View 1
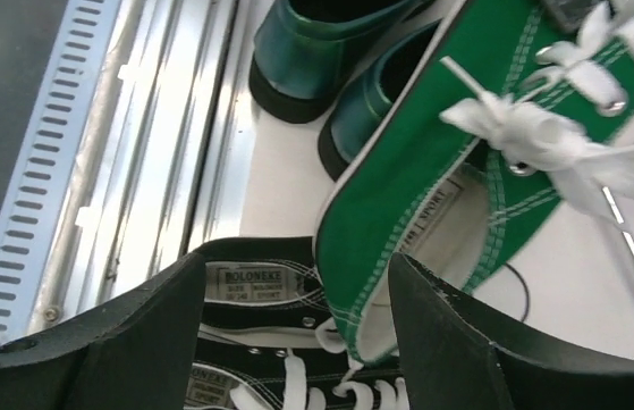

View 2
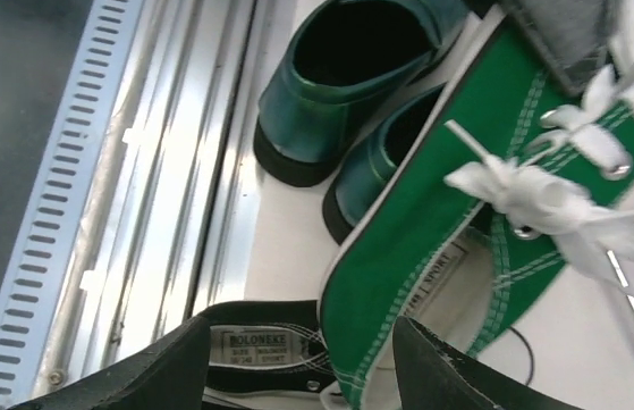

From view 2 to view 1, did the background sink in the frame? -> no
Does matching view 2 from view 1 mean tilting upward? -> yes
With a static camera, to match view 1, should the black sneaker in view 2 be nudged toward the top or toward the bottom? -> toward the top
